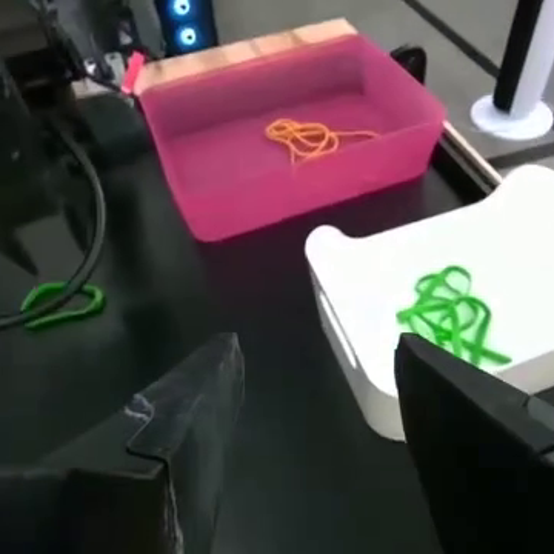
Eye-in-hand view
the white basket at (513,308) horizontal side vs hand:
right
distance from camera to the white basket at (513,308) (cm):
37.2
